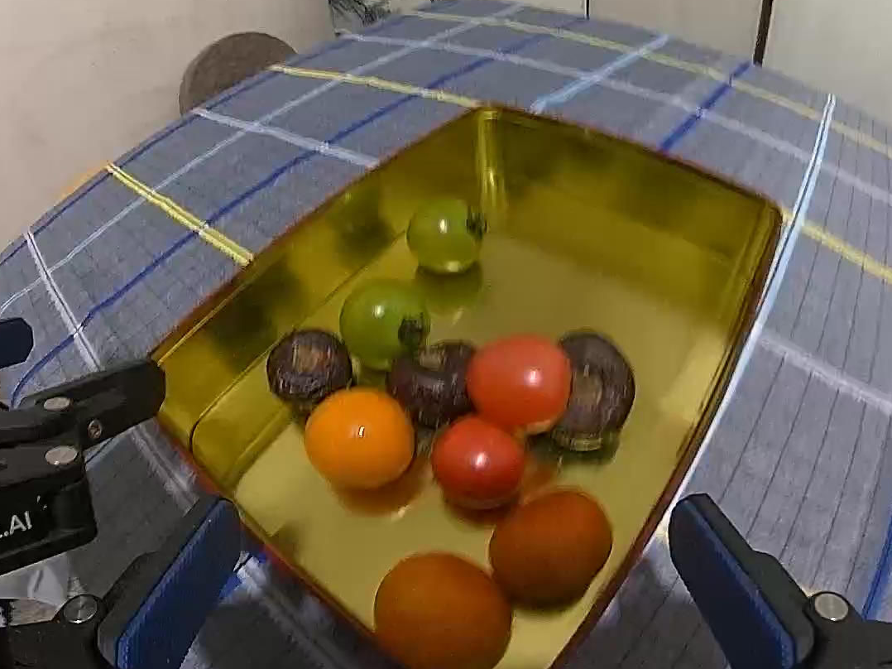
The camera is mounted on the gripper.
**What's the minimum gripper opening that fits around the orange seen at x=358, y=433? Answer in a sentence.**
A gripper closing on the orange seen at x=358, y=433 needs an opening of about 0.038 m.

**gripper aperture needed for the red tomato seen at x=520, y=377? Answer in a sentence.**
A grasp on the red tomato seen at x=520, y=377 requires a jaw opening of about 0.033 m.

**How far away from the viewer does the red tomato seen at x=520, y=377 sit? Answer in a sentence.**
Along the camera's viewing axis, the red tomato seen at x=520, y=377 is 0.153 m out.

**Need depth of the orange seen at x=358, y=433 from the camera. Answer in a sentence.**
Judging by eye, the orange seen at x=358, y=433 is 0.165 m from the camera.

